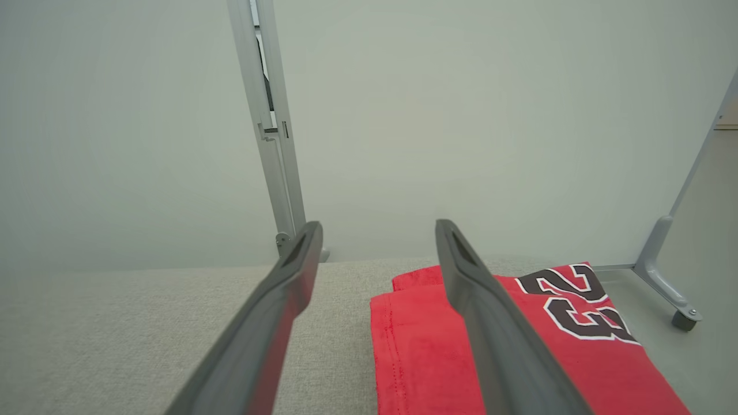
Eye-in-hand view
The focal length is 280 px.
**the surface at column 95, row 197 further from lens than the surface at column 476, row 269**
yes

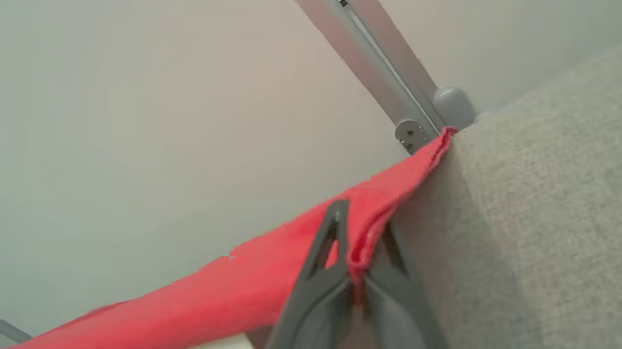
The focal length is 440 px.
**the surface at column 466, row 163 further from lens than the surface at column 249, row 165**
no

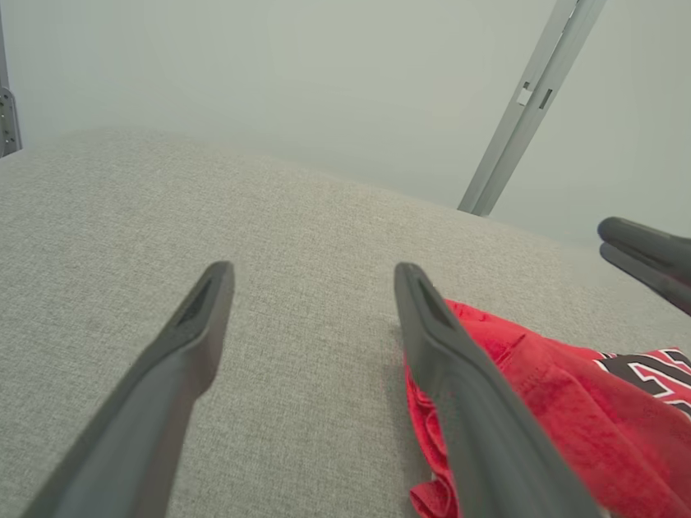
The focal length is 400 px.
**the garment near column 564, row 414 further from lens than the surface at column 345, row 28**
no

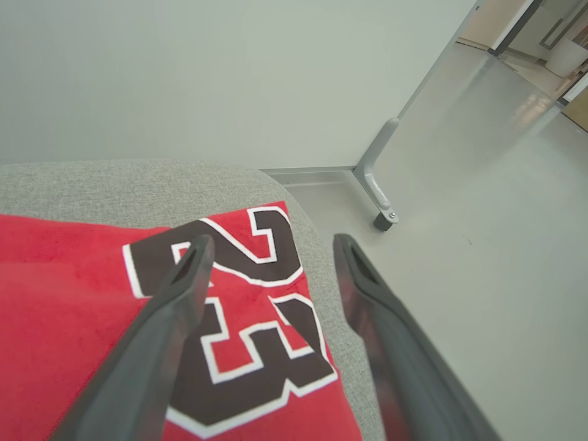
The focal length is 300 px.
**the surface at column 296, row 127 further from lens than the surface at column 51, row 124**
yes

